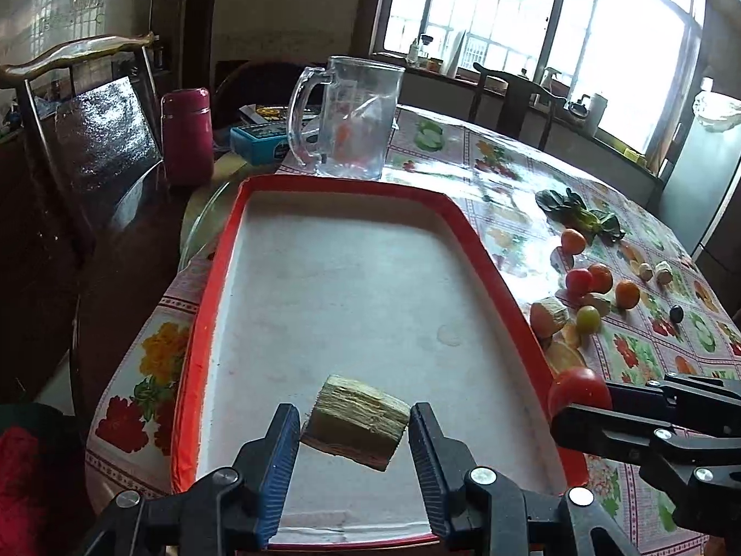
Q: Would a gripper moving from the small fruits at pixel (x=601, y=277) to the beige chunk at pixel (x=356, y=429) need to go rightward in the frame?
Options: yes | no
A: no
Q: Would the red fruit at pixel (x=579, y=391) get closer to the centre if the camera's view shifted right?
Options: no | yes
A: yes
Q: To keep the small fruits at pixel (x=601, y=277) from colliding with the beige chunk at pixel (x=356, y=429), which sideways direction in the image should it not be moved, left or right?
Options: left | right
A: left
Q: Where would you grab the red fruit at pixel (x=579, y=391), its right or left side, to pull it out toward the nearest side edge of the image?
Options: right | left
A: right
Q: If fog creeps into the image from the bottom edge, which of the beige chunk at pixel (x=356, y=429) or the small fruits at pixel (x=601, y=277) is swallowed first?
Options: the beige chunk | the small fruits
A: the beige chunk
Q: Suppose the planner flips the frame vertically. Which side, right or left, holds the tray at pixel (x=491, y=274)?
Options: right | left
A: right
